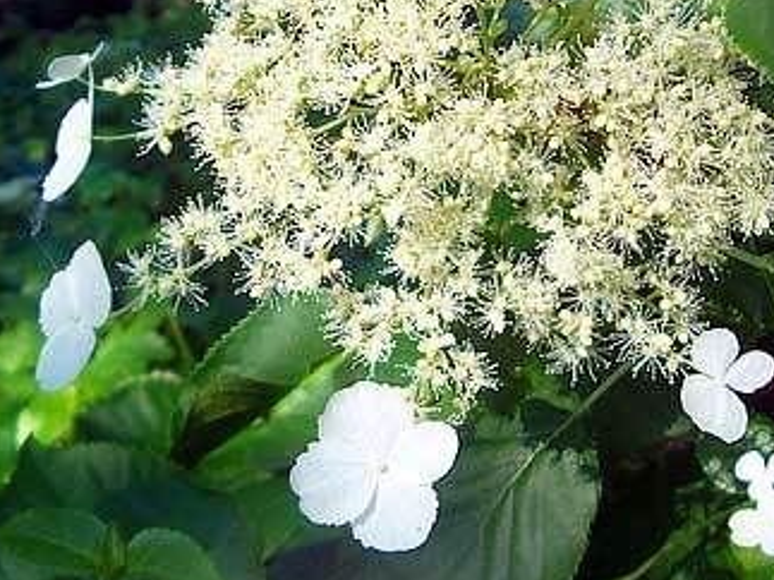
[request] For this image, determine the depth of the tiny white floret located at 375,468.
[reply] 16.4 inches
[request] Which of the white flower cluster located at 478,113 and the spot at pixel 168,504 is the camera farther from?
[reply] the spot at pixel 168,504
[request] Depth check: is the spot at pixel 420,322 in front of the green leaf located at 458,562 from the camera's point of view?
[reply] yep
[request] Compute the depth of the white petal located at 70,152 in camera coordinates.
[reply] 18.2 inches
[request] Give me the range from the camera to the spot at pixel 58,485.
[reply] 24.7 inches
